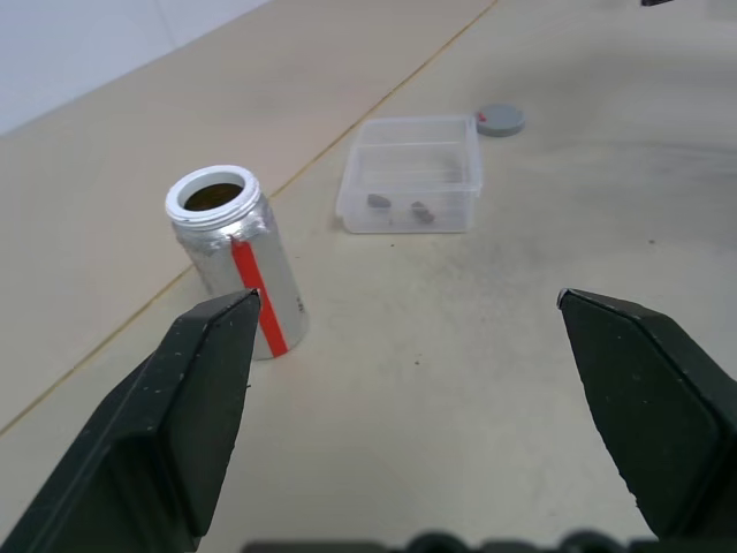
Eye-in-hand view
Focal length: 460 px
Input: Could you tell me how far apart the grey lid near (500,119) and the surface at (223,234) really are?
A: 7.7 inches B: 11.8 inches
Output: B
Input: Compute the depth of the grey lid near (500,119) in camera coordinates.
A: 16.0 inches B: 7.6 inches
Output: A
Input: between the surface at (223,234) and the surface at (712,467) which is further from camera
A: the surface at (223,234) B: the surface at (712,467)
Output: A
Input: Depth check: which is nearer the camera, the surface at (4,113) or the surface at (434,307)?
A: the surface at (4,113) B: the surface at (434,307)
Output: B
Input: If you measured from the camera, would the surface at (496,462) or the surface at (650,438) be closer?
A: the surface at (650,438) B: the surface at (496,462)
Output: A
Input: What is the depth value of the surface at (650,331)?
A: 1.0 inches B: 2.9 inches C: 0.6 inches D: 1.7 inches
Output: B
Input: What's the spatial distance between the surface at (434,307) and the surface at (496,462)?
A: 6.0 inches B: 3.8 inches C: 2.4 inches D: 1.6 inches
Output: B
